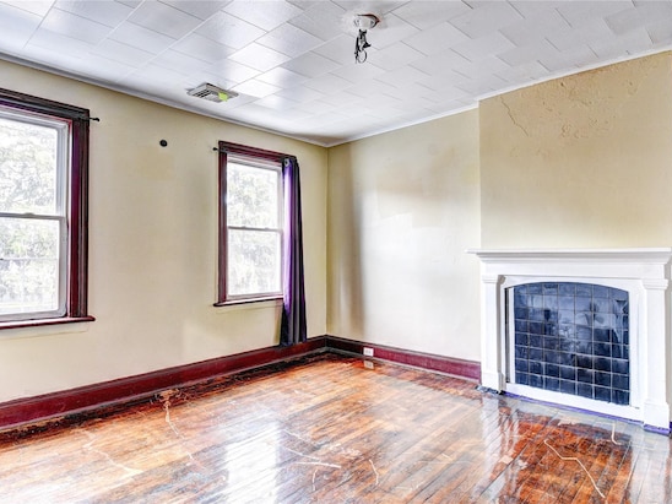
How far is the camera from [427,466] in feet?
8.20

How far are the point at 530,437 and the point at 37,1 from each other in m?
4.03

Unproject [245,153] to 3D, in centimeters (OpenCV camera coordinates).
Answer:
(-98, -107, 462)

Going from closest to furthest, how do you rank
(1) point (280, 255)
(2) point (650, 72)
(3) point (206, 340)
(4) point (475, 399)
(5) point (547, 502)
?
1. (5) point (547, 502)
2. (2) point (650, 72)
3. (4) point (475, 399)
4. (3) point (206, 340)
5. (1) point (280, 255)

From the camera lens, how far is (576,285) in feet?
11.0

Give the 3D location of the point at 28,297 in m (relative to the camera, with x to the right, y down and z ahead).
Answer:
(-2.31, 0.34, 3.21)

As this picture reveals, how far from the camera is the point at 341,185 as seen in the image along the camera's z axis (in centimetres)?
541

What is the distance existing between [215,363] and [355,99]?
293 centimetres

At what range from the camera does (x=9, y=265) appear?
312 cm

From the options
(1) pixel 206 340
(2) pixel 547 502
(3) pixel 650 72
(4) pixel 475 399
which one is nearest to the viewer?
(2) pixel 547 502

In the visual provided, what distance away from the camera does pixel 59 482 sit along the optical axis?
2364 millimetres

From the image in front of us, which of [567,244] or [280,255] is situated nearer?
[567,244]

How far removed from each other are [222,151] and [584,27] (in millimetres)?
3277

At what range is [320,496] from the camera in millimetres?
2203

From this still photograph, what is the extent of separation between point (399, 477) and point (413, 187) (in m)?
3.07

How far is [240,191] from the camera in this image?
467cm

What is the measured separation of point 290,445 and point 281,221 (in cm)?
281

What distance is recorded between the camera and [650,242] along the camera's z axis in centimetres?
303

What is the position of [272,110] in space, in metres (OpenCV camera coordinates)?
(-0.63, -1.41, 4.22)

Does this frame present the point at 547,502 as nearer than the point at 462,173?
Yes

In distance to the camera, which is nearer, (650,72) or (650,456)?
(650,456)

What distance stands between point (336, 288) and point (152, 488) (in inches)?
134

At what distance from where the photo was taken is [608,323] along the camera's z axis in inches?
126
